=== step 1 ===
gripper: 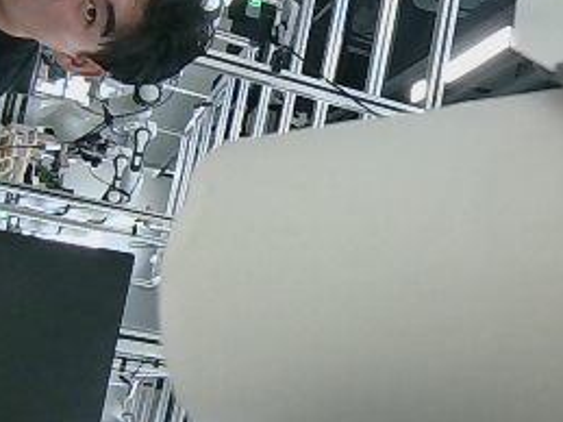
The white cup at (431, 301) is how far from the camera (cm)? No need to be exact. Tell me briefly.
Approximately 11 cm.
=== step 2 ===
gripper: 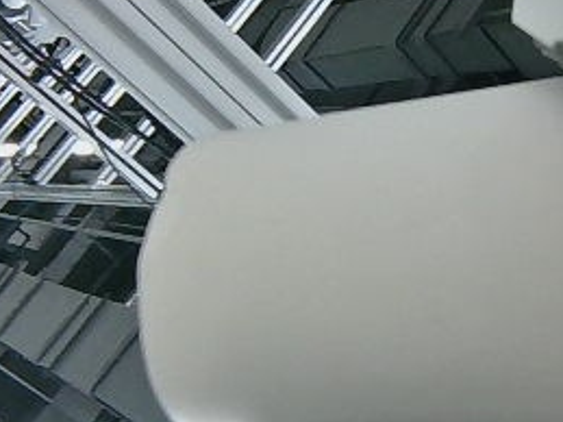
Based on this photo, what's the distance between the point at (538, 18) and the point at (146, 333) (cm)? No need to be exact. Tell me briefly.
About 6 cm, straight-line.
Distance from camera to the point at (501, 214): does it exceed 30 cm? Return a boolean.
False
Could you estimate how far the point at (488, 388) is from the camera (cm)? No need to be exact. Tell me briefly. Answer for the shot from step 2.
Around 11 cm.
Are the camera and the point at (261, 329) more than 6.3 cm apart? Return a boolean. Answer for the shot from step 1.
True
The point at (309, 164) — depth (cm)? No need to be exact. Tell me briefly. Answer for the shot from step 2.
About 13 cm from the camera.
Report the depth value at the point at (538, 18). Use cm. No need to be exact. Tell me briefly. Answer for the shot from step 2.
The point at (538, 18) sits about 12 cm away.
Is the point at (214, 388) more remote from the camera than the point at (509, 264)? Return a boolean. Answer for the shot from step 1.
True
